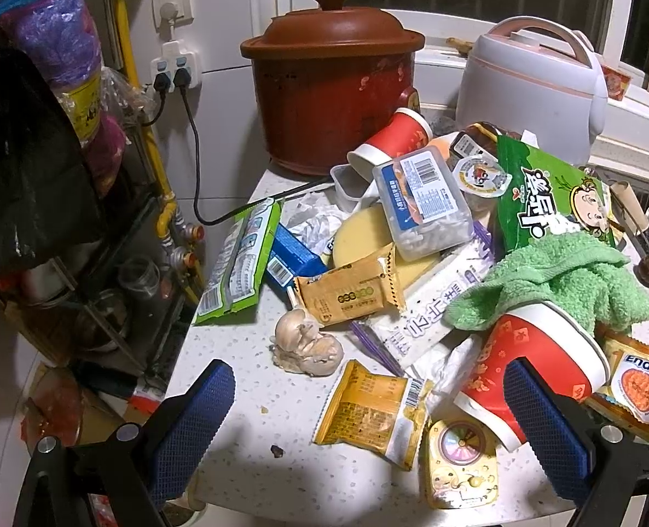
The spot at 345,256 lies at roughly 27 cm from the camera.
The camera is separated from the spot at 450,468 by 17 cm.
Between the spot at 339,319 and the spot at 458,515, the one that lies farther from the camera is the spot at 339,319.
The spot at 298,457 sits 21 cm from the camera.
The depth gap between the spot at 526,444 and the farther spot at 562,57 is 8 cm.
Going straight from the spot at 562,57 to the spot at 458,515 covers 47 cm.
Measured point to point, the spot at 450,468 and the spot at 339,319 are 14 cm apart.
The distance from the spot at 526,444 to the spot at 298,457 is 17 cm.
